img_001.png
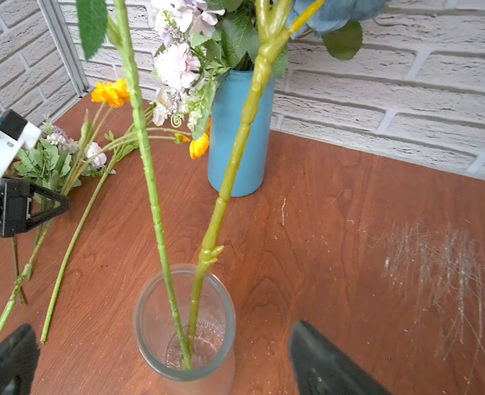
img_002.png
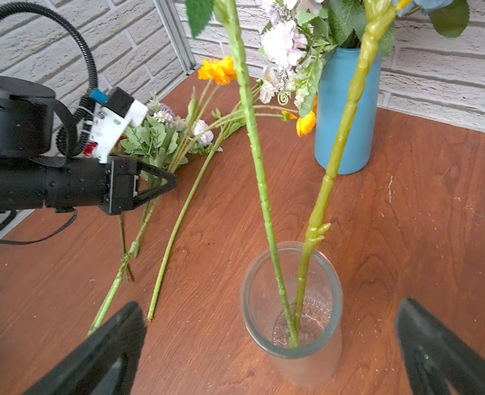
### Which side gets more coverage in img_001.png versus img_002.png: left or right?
Right.

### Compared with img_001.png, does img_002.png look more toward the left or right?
Left.

